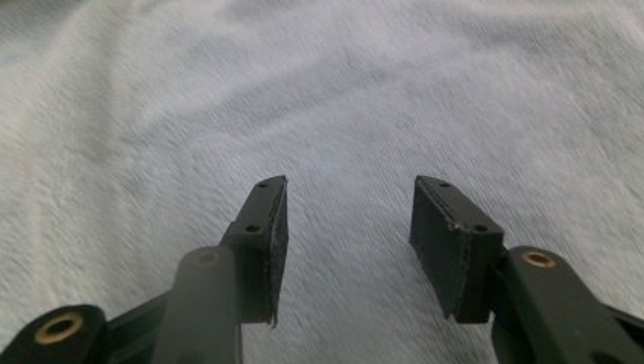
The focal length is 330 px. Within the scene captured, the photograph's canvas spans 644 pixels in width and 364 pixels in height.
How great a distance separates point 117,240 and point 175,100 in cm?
8.0

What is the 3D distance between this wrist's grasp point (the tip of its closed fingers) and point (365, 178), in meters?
0.040

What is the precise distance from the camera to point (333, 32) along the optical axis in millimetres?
187

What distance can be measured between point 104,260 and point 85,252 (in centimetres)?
1.1

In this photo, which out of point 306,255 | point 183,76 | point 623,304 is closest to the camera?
point 623,304

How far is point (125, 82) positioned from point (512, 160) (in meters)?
0.214

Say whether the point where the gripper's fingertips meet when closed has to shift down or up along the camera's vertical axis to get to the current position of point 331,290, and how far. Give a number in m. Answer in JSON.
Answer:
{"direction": "down", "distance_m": 0.036}

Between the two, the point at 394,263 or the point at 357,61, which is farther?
the point at 357,61

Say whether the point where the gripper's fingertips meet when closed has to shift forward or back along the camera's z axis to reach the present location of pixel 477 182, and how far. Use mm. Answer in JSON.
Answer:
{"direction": "forward", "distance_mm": 28}

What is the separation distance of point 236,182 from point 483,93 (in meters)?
0.127

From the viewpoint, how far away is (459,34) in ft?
0.567

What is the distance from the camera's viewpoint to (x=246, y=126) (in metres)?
0.172

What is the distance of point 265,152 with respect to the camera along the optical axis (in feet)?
0.540

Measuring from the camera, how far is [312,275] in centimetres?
13.1

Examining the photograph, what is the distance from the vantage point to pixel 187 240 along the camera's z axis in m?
0.149

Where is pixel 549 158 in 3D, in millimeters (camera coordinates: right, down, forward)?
(98, -10, 141)

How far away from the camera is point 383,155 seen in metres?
0.154

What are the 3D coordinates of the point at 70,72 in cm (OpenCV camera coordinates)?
(-15.9, -6.9, 20.7)

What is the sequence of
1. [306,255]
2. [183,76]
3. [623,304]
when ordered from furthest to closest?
[183,76] > [306,255] > [623,304]

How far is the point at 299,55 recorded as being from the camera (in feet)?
0.600

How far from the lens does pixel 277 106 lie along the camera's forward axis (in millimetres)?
174

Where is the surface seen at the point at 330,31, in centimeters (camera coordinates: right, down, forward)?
(0.5, -8.6, 18.7)

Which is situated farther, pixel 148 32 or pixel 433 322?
pixel 148 32

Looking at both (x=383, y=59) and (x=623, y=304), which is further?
(x=383, y=59)

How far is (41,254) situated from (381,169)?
0.167 metres

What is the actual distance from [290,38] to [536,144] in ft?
0.453

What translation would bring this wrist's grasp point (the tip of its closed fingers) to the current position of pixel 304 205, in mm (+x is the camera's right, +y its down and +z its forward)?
(-16, 4, 35)
